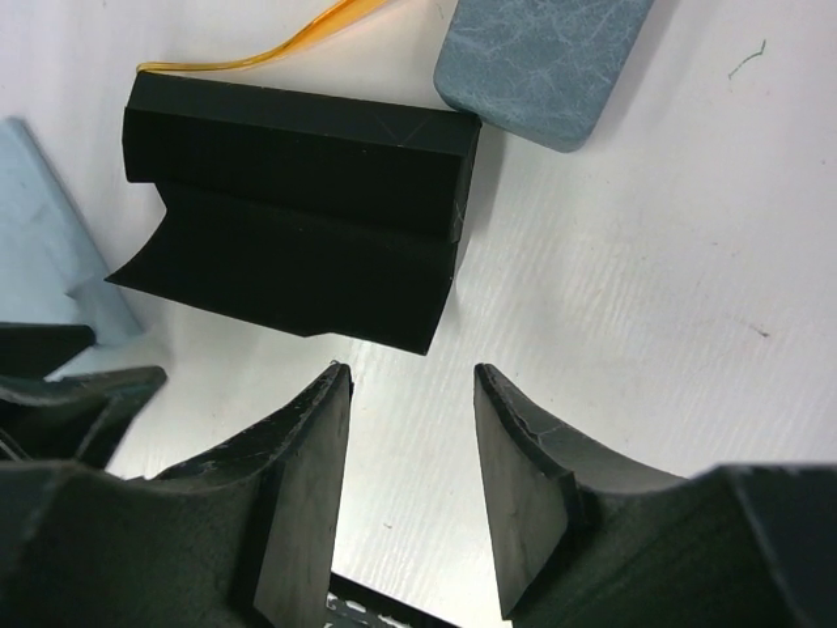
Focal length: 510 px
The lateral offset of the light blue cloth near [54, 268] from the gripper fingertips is 21 cm to the left.
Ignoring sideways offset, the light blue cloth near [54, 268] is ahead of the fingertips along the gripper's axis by 13 cm.
